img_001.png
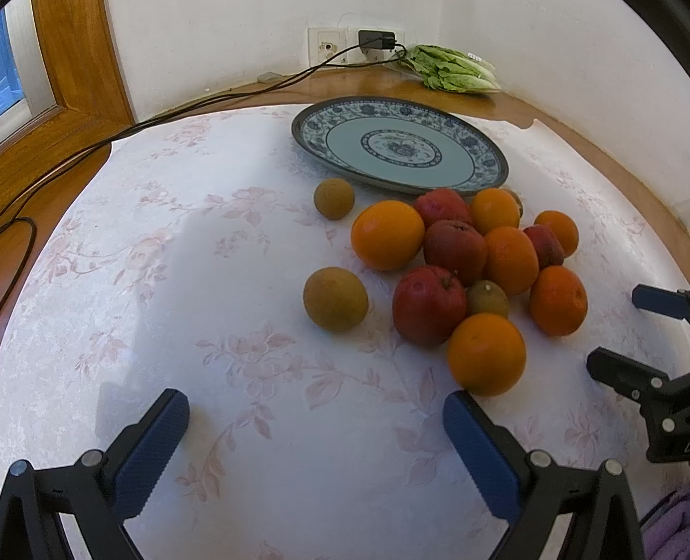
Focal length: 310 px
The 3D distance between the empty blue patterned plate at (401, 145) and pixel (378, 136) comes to 2.2 cm.
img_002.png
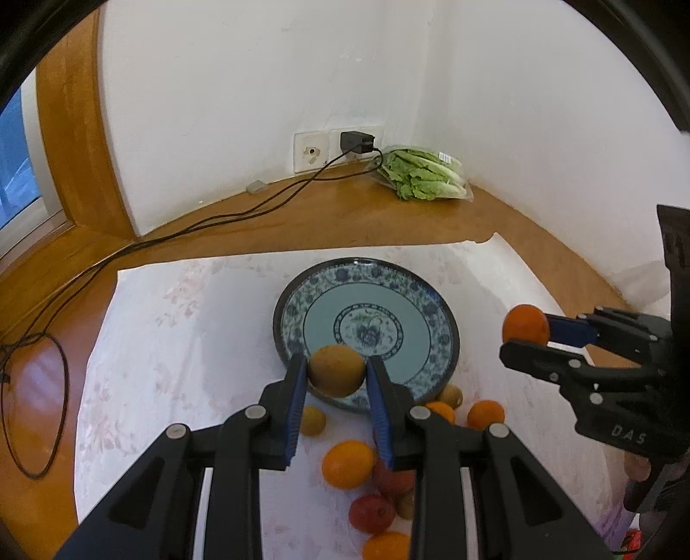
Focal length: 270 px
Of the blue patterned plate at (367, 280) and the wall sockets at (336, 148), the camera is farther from the wall sockets.
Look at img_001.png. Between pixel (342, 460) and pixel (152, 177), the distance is 24.4 cm.
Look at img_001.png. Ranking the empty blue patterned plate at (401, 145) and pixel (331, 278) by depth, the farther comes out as the empty blue patterned plate at (401, 145).
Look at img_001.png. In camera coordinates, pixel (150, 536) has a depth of 6.4 cm.
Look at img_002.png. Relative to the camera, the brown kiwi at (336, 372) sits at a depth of 11.0 cm.
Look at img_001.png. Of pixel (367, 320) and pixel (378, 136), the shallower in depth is pixel (367, 320).
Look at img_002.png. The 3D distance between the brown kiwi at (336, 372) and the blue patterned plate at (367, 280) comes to 19.1 cm.
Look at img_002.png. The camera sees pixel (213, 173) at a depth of 39.1 cm.
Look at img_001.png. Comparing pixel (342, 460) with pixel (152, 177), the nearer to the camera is pixel (342, 460).
